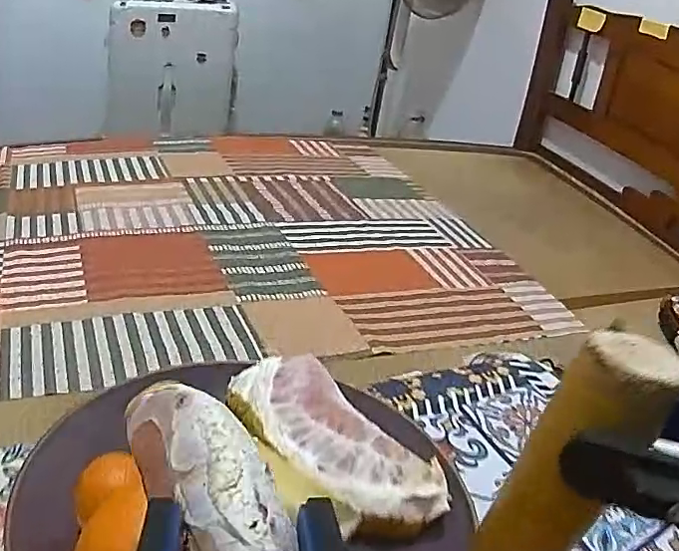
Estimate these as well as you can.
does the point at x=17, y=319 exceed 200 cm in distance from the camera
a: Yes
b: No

b

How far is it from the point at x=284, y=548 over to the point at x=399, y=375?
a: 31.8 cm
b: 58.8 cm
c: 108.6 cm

b

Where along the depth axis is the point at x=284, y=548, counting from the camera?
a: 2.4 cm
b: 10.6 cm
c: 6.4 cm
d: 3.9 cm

b

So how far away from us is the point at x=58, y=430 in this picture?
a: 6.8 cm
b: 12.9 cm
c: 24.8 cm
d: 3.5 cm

c

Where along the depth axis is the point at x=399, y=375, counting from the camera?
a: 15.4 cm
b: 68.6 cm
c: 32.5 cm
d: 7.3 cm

b

